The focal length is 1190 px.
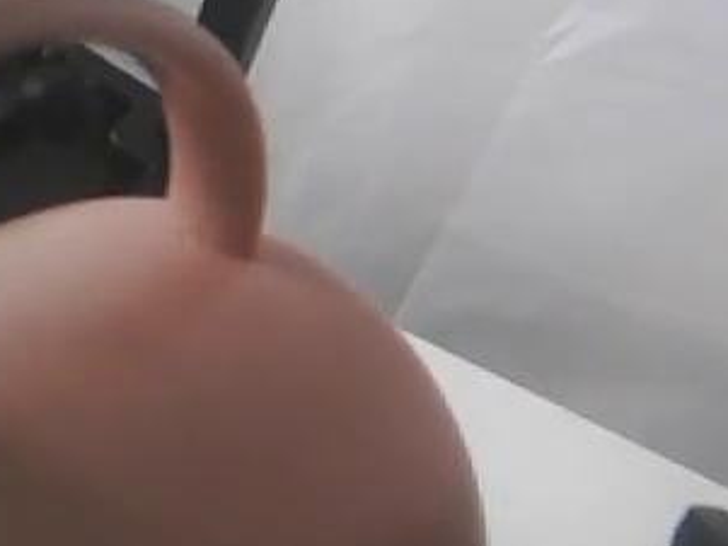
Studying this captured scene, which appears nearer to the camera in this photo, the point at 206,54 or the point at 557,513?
the point at 206,54

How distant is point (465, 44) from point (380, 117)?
0.199ft

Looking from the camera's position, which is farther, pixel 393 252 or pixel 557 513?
pixel 393 252

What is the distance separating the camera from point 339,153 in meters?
0.575

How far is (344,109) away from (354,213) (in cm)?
6.1

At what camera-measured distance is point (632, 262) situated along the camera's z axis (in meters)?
0.564

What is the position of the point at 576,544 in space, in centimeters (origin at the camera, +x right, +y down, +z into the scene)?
(8.0, 10.2, 44.5)

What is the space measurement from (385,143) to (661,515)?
21.2cm

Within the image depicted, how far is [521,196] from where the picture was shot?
55.8 cm

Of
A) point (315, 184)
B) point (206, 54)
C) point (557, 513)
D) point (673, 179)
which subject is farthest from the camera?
point (315, 184)

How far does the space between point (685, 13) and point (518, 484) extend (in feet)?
0.645

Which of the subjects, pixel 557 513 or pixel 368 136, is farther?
pixel 368 136

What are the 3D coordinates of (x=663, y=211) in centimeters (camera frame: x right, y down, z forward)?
(13.6, -2.8, 53.9)

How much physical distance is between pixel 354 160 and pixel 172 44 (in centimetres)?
47.3

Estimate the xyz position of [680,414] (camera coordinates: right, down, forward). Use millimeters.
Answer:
(166, 74, 620)

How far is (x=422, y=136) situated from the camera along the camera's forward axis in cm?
55.3

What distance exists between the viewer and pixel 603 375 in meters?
0.616

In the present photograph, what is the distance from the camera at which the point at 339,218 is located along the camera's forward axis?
0.601 meters

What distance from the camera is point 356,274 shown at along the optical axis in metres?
0.621

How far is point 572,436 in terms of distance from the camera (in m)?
0.482

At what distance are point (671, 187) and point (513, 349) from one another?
0.440ft

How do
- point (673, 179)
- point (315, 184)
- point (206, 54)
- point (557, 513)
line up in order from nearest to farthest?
1. point (206, 54)
2. point (557, 513)
3. point (673, 179)
4. point (315, 184)

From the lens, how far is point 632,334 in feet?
1.947
